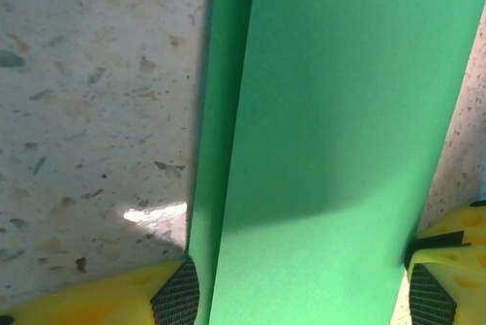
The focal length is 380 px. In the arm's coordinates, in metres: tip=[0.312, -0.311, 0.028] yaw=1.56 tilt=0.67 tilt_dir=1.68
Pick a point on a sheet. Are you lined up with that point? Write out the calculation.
Sheet: pixel (346, 102)
Spot straight below the gripper: (268, 245)
Offset right in the image ≈ 0.027 m
Offset up in the image ≈ 0.036 m
Image right, in the arm's axes = (cos(yaw), sin(yaw)) = (cos(1.56), sin(1.56)) = (0.011, 1.000)
Image up, in the arm's axes = (-sin(yaw), cos(yaw)) = (-1.000, 0.011)
Move = offset right × image right + offset up × image up = 0.027 × (0.011, 1.000) + 0.036 × (-1.000, 0.011) = (-0.036, 0.027) m
Target = tip + move = (0.312, -0.311) + (-0.036, 0.027) = (0.276, -0.284) m
Distance to move = √((-0.036)² + 0.027²) = 0.045 m
Lined up (within 0.02 m)? 0.045 ≥ 0.02, so no
